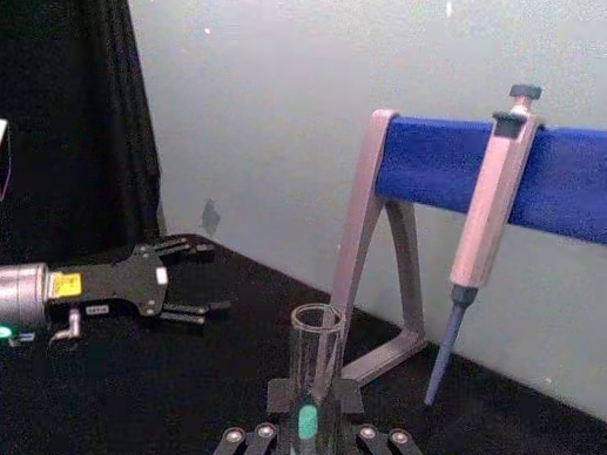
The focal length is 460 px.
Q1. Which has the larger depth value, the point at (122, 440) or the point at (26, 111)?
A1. point at (26, 111)

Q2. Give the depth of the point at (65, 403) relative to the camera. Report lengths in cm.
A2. 43.8

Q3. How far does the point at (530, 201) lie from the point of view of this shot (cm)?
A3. 31.3

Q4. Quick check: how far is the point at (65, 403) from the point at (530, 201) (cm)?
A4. 44.8

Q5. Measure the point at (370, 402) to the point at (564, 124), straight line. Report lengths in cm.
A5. 30.5

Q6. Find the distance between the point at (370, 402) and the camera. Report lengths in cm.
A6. 44.5

